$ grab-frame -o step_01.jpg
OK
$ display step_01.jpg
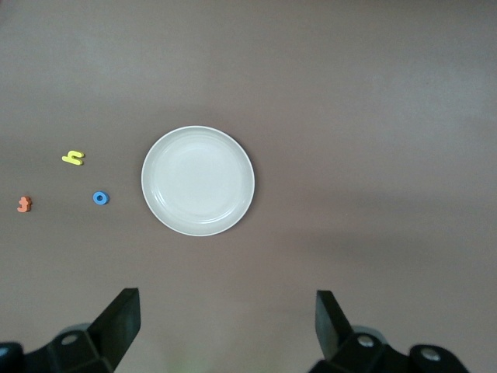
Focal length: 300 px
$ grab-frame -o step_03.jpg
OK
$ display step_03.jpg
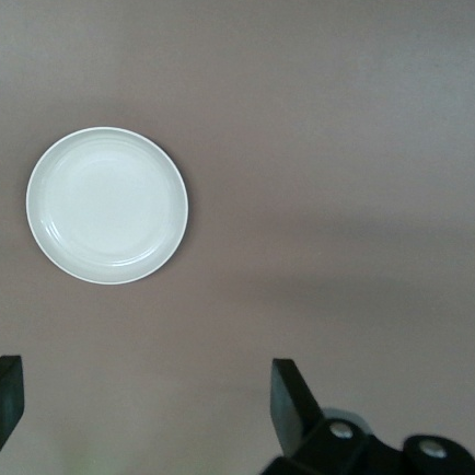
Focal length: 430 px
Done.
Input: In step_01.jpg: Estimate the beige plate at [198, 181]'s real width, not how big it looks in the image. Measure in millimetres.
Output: 200
